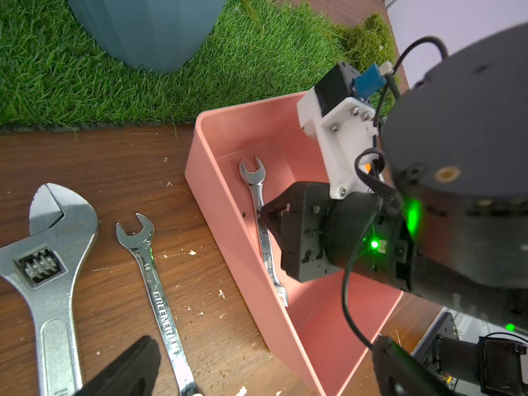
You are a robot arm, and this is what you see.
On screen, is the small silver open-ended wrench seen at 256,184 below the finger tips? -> No.
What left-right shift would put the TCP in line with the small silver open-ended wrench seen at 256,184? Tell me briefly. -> Approximately 0.7 cm to the left.
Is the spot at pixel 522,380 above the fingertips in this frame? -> No.
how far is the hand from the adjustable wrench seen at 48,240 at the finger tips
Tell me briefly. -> Looks like 17.0 cm.
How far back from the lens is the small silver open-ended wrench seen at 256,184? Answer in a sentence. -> It's roughly 26.8 cm from the lens.
